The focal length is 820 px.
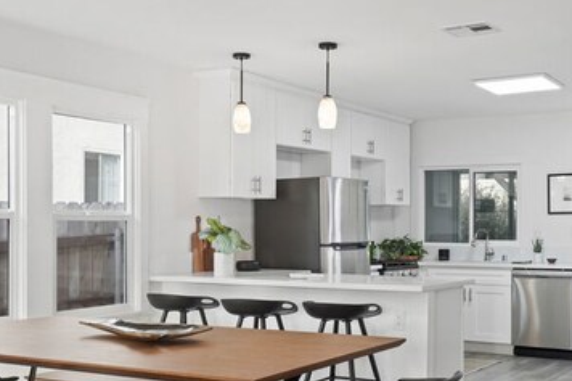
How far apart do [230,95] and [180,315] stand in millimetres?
1799

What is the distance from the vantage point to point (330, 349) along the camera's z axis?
3.07 meters

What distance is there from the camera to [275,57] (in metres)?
5.78

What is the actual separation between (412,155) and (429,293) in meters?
4.24

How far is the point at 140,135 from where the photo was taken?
5.89 metres

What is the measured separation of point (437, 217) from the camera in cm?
897

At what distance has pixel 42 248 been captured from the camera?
5180 millimetres

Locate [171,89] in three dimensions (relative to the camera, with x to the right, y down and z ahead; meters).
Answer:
(-0.85, -0.75, 6.22)

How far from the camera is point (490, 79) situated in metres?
6.46

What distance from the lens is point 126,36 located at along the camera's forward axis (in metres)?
5.30

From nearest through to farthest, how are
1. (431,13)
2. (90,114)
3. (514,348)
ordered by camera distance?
(431,13)
(90,114)
(514,348)

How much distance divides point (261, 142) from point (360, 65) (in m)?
1.04

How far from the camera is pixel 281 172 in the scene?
7.40m

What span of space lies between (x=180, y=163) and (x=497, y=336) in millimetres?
3618

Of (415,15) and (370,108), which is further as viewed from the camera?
(370,108)

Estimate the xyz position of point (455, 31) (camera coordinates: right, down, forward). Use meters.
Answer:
(1.03, -0.97, 4.96)

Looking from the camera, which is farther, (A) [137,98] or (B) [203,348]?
(A) [137,98]

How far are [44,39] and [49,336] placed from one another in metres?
2.37

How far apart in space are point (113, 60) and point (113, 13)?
0.98 meters

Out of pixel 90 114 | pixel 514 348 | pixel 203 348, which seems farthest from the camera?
pixel 514 348

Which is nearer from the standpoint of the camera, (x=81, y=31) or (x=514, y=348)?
(x=81, y=31)

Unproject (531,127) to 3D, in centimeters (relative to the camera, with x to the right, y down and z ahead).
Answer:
(254, -65, 834)

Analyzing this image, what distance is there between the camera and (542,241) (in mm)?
8208
